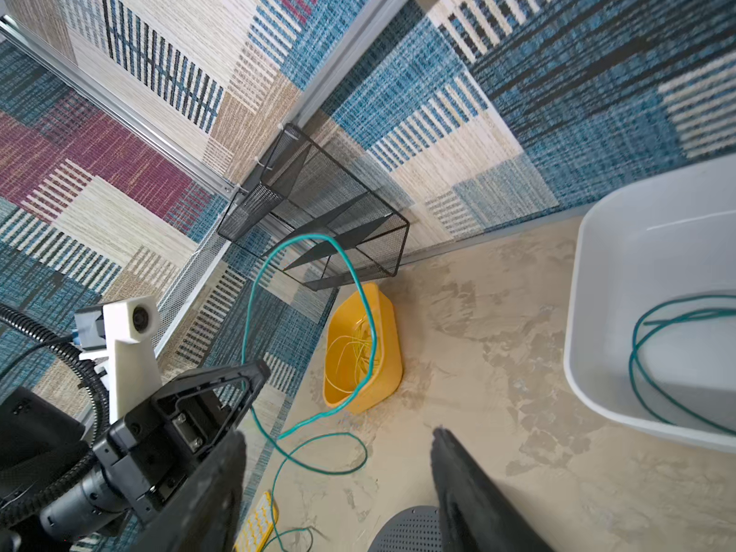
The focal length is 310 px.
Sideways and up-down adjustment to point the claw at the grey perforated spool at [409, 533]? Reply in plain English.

The offset is 7.8 centimetres to the right and 29.5 centimetres down.

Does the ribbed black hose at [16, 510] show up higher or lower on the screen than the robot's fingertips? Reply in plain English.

In the photo, the ribbed black hose at [16, 510] appears lower than the robot's fingertips.

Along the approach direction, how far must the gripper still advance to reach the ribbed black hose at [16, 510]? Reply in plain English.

6.2 centimetres forward.

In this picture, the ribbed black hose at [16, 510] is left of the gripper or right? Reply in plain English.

Confirmed: left.

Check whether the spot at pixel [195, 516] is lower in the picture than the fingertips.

Yes.

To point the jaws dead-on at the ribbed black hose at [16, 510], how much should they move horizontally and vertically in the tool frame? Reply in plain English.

The alignment correction needed for the ribbed black hose at [16, 510] in gripper coordinates is 21.9 centimetres to the left and 14.5 centimetres down.

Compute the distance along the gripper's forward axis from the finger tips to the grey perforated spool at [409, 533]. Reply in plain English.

11.6 centimetres or so.

